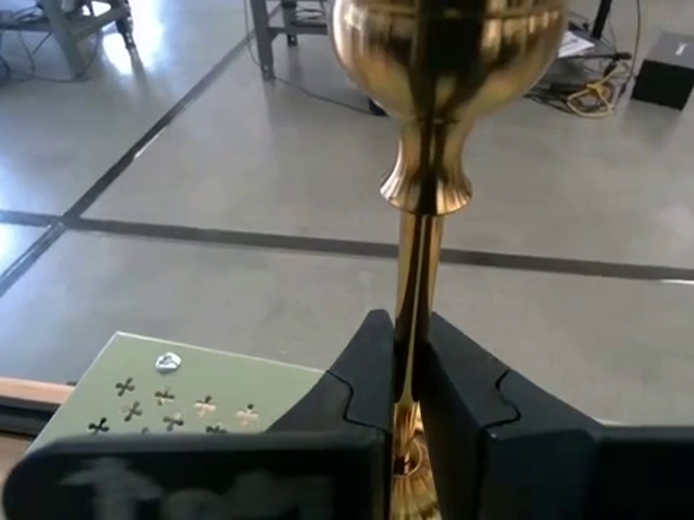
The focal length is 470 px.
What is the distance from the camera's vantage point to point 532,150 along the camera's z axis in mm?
2221

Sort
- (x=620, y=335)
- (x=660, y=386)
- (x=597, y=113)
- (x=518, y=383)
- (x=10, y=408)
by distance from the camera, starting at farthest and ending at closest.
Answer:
(x=597, y=113) → (x=620, y=335) → (x=660, y=386) → (x=10, y=408) → (x=518, y=383)

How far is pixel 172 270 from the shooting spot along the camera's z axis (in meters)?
1.710

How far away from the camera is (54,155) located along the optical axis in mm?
2304

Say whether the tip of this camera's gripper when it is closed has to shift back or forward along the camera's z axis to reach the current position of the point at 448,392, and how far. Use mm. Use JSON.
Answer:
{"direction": "back", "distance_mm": 35}

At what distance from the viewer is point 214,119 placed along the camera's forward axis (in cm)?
252.9

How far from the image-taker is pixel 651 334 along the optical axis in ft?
4.673

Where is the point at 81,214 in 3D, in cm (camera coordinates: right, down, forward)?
(-108.4, -18.7, 196.6)

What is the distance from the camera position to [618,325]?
1.457 m

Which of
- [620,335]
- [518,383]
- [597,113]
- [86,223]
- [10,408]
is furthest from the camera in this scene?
[597,113]

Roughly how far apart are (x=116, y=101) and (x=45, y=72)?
62.9 centimetres

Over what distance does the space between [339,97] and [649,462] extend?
9.210ft

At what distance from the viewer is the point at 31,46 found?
2950 millimetres

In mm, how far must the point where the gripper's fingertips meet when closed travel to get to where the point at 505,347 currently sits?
1414

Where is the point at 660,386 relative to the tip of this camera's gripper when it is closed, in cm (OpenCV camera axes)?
(88.1, 34.4, 118.8)

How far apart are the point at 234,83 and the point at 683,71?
248.5 centimetres

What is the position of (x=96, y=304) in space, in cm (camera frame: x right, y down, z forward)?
(-83.6, 14.7, 160.5)

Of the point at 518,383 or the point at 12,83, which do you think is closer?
the point at 518,383

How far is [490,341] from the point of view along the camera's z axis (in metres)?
1.439

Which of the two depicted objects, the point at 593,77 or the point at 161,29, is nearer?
the point at 593,77

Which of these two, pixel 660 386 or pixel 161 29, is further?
pixel 161 29

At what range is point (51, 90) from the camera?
284.3cm

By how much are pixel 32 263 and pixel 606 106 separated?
283.2cm

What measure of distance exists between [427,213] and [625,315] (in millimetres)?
1677

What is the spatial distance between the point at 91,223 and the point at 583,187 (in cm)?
205.6

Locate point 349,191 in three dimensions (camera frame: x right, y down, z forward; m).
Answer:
(0.012, -0.295, 2.023)

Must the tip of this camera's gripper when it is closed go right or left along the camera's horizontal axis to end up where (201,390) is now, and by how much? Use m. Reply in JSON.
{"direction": "left", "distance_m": 0.067}
